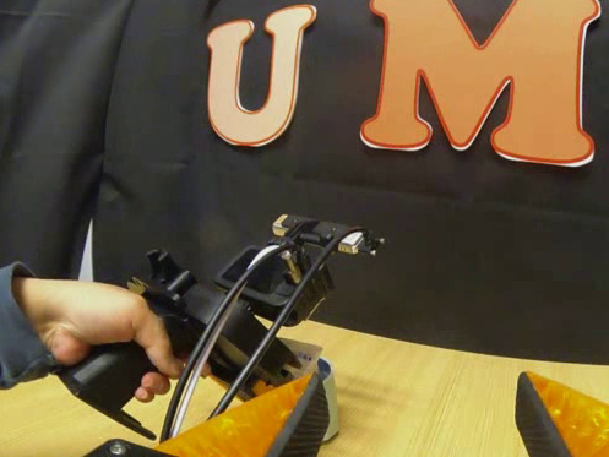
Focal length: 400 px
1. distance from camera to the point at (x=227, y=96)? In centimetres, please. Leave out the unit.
78.0
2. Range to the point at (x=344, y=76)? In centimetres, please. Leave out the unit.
60.8
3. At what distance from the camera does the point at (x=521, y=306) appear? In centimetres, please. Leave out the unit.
54.2
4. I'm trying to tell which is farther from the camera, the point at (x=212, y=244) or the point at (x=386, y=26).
point at (x=212, y=244)
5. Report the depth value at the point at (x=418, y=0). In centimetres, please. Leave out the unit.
50.1
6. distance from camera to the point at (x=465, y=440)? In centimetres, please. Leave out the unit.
37.1
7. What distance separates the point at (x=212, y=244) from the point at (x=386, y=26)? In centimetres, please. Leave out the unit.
63.0
